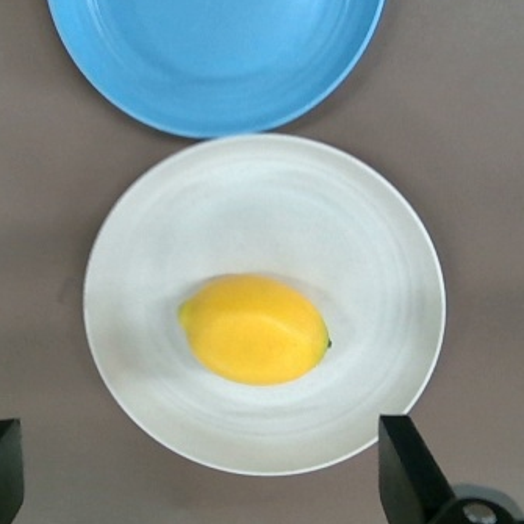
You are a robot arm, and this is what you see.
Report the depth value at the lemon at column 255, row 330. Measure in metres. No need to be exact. around 0.34 m
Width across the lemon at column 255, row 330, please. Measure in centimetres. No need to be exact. around 8 cm
